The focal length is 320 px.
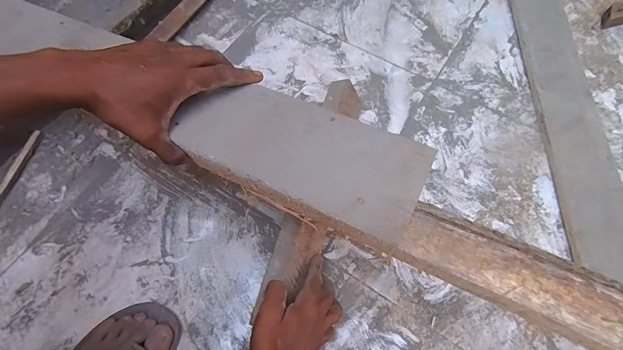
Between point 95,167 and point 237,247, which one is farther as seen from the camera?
point 95,167

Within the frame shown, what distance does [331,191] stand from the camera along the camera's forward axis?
29.5 cm

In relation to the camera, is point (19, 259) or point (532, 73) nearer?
point (19, 259)

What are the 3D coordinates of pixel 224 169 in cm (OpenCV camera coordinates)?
(-8.8, -0.6, 32.8)

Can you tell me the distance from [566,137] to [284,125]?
51.6 centimetres

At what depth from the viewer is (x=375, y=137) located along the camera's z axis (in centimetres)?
31.2

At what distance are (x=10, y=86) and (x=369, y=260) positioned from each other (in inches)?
17.86

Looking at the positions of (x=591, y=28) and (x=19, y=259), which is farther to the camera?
(x=591, y=28)

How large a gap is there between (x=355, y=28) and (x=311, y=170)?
0.500 metres

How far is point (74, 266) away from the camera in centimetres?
50.8

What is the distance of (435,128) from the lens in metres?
0.589

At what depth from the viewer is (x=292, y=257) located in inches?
16.62

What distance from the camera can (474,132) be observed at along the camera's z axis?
22.91 inches

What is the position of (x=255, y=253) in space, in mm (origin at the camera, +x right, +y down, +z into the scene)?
(-88, 124, 510)

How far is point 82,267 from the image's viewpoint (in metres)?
0.508

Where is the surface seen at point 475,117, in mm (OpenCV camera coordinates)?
(300, -106, 593)

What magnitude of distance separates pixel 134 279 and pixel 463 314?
0.492 m

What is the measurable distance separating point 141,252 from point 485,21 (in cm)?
79.5

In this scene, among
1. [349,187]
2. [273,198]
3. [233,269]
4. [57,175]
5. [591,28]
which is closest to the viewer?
[349,187]

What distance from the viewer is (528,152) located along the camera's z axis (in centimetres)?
56.2

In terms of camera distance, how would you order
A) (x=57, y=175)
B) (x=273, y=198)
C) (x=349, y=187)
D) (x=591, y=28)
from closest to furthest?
(x=349, y=187) → (x=273, y=198) → (x=57, y=175) → (x=591, y=28)

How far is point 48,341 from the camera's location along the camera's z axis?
46.3 cm

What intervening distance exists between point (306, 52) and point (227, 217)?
372mm
